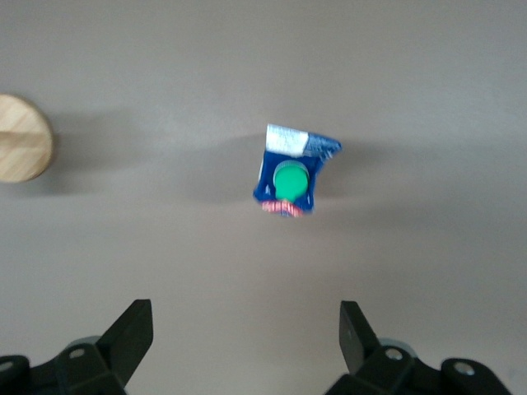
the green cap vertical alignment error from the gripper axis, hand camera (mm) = 69 up
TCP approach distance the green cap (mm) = 130
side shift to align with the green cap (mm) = 33 to the right
